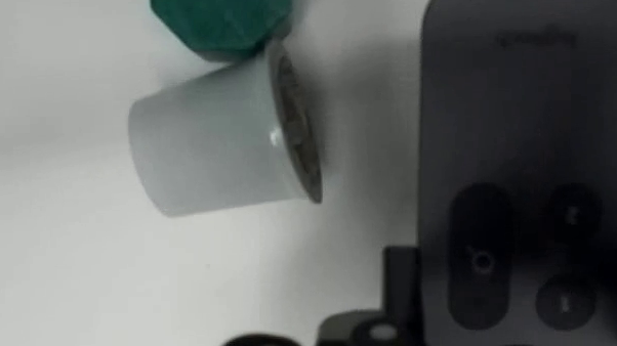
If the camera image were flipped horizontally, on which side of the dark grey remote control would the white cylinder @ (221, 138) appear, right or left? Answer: right
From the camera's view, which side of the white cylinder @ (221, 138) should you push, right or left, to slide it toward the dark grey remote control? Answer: left
